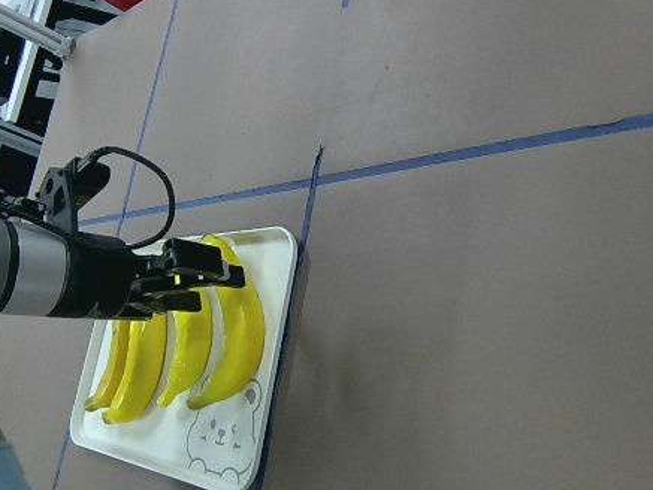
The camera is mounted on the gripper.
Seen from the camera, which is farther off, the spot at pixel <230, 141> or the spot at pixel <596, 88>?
Comparing the spot at pixel <230, 141> with the spot at pixel <596, 88>, the object at greater depth is the spot at pixel <230, 141>.

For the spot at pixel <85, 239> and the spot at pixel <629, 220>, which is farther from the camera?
Of the spot at pixel <85, 239> and the spot at pixel <629, 220>, the one sitting further away is the spot at pixel <85, 239>.

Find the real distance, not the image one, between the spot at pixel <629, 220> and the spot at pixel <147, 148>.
In the real scene, the spot at pixel <629, 220> and the spot at pixel <147, 148> are separated by 28.6 inches, point to point.

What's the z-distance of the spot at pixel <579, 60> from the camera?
Along the camera's viewing axis, the spot at pixel <579, 60> is 20.8 inches out.

